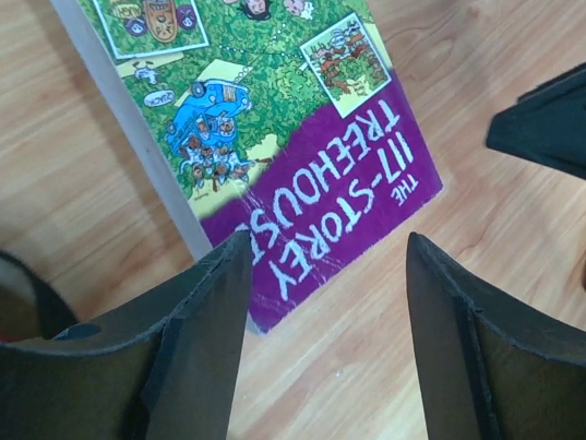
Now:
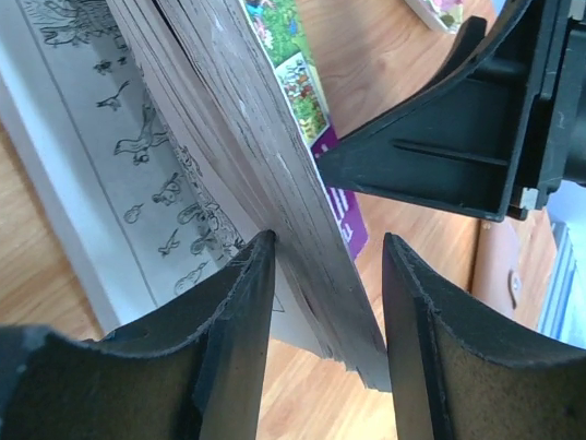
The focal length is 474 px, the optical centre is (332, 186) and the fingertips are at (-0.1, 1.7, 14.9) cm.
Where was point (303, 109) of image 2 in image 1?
[354, 69]
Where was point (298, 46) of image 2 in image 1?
[351, 7]
